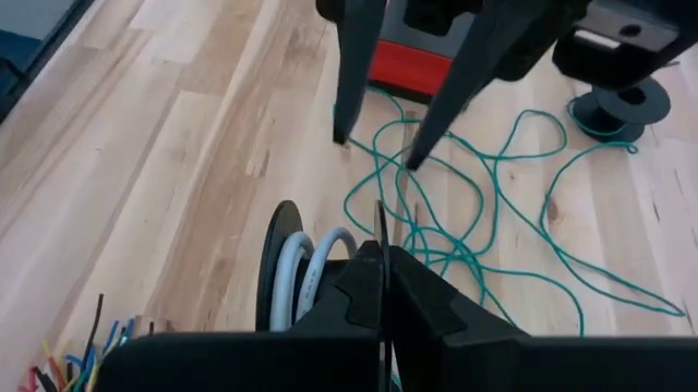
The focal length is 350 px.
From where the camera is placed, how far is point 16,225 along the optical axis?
272 millimetres

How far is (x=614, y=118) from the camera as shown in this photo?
1.038ft

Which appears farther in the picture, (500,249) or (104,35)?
(104,35)

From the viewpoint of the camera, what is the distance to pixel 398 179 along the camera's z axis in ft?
1.020

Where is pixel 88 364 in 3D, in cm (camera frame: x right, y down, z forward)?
(-17.0, 10.8, 22.7)

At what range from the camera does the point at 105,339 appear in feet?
0.786

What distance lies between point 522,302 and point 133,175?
0.334 meters

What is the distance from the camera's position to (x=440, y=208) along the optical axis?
11.83 inches

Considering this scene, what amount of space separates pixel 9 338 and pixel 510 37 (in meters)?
0.341

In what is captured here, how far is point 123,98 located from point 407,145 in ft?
0.900

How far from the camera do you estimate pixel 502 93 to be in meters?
0.364

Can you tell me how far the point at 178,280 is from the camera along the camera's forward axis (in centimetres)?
26.1

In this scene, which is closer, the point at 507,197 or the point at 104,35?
the point at 507,197

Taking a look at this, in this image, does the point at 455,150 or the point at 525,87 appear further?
the point at 525,87

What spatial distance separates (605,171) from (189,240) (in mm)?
374

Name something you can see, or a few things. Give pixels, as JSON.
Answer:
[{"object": "white cord", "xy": [316, 267]}, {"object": "teal-green cord", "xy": [476, 219]}]

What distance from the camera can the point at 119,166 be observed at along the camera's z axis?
0.302 m

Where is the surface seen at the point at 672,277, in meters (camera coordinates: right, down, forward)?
(0.262, 0.065, 0.284)
